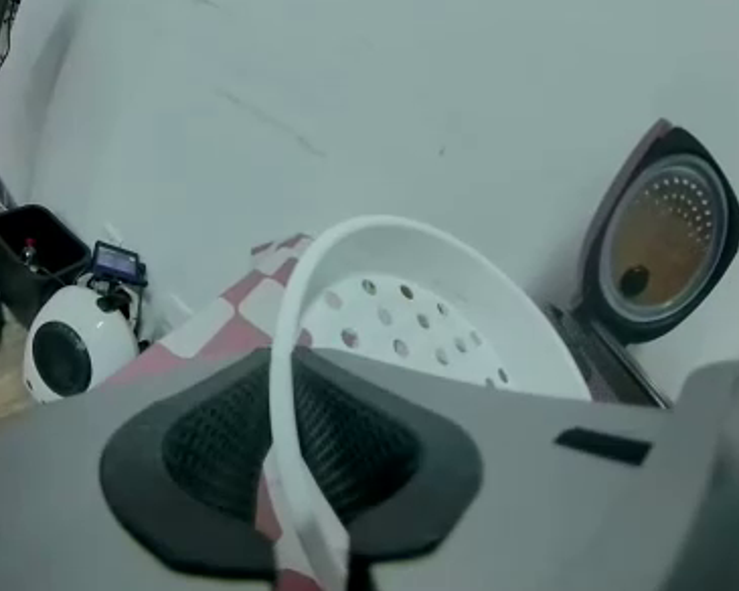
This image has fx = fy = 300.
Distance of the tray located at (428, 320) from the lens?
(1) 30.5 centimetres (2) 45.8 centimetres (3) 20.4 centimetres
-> 3
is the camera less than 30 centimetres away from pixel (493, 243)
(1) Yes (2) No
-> 2
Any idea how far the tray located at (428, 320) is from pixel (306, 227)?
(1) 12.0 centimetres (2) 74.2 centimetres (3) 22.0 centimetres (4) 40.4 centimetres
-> 4
